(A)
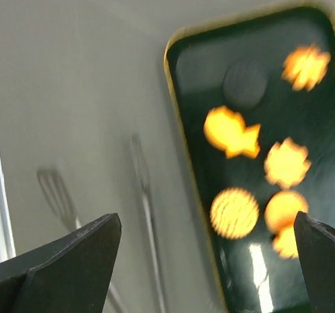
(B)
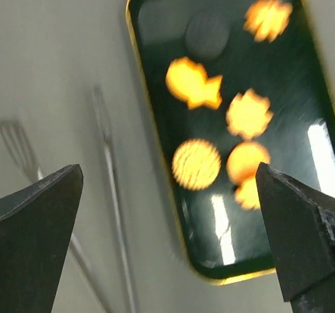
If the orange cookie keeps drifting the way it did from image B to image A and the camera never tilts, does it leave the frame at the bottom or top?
bottom
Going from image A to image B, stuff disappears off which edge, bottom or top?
top
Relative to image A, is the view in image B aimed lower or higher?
lower
